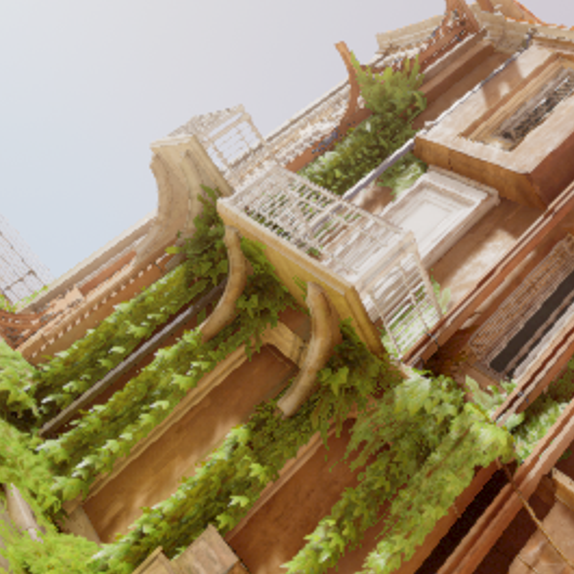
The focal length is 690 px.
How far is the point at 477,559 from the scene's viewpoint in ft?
26.6

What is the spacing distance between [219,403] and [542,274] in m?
5.31

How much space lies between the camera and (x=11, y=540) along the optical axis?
9.31 m

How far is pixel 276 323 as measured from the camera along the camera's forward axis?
37.9 feet

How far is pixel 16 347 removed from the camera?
52.5 feet

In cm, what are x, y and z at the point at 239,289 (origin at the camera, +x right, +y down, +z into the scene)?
(-70, -6, 1180)

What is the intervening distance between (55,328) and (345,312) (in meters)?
8.16

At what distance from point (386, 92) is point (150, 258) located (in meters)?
6.33

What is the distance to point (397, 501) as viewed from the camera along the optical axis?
27.7 ft

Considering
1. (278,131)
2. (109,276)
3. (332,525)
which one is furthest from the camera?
(278,131)

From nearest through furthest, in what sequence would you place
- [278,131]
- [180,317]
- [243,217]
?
[243,217]
[180,317]
[278,131]

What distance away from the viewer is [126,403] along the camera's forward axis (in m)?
11.7

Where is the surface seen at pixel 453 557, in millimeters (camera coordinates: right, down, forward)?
(1859, 2814, 8077)

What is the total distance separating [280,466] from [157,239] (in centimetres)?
767

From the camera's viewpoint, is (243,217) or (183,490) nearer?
(183,490)

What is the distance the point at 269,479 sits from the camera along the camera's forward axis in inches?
385

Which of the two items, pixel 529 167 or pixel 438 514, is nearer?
pixel 438 514

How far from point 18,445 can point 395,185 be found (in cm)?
729

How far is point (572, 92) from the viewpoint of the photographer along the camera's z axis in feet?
40.9

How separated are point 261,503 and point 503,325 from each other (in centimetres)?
412

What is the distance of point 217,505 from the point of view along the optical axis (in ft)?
32.1

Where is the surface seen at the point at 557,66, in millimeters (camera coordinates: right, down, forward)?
(5641, -4558, 13250)

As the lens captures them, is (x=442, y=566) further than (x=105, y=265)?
No
